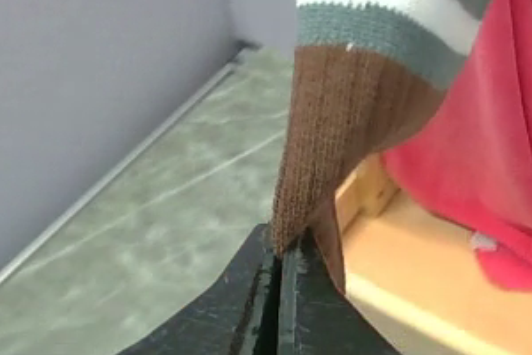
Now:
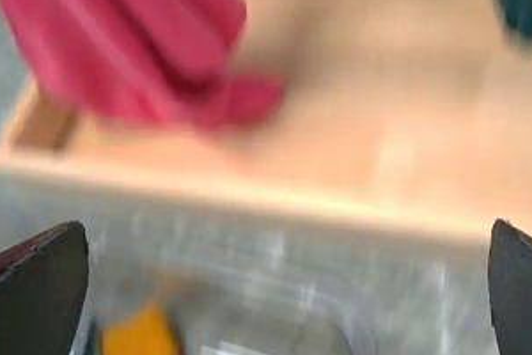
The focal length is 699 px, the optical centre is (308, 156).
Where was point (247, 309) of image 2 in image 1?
out of view
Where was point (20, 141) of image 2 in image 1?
hidden
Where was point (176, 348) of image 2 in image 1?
out of view
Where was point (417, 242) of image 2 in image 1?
out of view
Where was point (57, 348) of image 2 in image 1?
on the gripper
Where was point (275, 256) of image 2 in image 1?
out of view
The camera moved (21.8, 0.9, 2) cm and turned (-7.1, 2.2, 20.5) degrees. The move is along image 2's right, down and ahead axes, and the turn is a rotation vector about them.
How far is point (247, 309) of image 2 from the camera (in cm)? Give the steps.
Same point in image 1: out of view, so can't triangulate
Estimated depth ≈ 45.9 cm
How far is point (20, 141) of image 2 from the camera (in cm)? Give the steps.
Same point in image 1: hidden, so can't triangulate
Estimated depth ≈ 54.9 cm
